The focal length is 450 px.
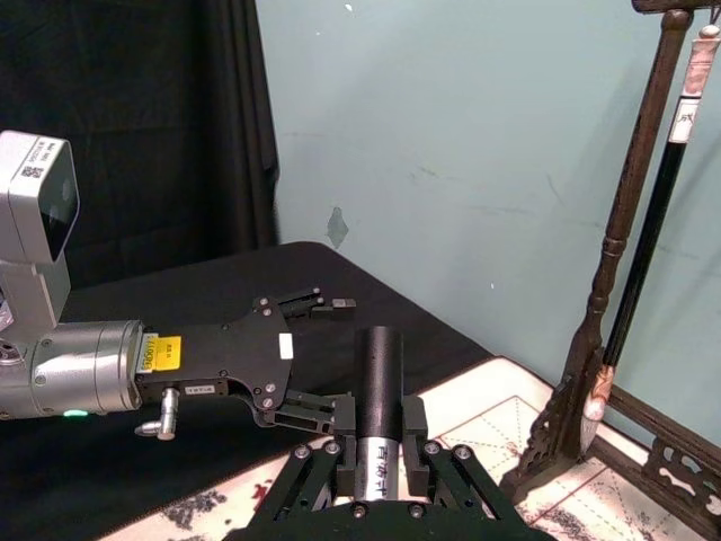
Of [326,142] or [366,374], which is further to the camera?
[326,142]

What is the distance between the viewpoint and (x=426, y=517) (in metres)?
0.109

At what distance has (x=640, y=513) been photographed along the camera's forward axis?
1.066 feet

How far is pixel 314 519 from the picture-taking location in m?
0.109

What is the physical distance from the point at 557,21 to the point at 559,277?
0.741ft

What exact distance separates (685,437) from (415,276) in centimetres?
38.4

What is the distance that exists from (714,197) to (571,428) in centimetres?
19.1

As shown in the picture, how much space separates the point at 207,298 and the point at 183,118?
17.59 inches

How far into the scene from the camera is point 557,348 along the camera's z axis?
44.8 cm

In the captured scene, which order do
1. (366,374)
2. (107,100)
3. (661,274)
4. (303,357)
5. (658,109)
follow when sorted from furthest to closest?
1. (107,100)
2. (303,357)
3. (661,274)
4. (658,109)
5. (366,374)

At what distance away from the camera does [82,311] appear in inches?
23.15

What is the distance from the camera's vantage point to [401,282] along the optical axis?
640 mm

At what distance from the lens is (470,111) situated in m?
0.469

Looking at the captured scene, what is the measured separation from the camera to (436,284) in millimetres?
579

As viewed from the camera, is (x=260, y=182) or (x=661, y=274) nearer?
(x=661, y=274)

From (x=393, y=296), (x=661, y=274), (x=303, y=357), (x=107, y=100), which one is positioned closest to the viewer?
(x=661, y=274)

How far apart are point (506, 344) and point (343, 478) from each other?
15.71 inches

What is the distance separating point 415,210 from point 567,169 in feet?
0.716

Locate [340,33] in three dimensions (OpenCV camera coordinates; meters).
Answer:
(-0.024, -0.335, 0.622)

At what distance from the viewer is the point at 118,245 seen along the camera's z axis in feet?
2.937

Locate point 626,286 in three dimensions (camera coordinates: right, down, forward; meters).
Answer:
(0.157, 0.009, 0.257)

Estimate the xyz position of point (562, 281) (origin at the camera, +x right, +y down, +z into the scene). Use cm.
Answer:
(19.6, 1.0, 42.4)

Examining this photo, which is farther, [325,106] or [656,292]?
[325,106]
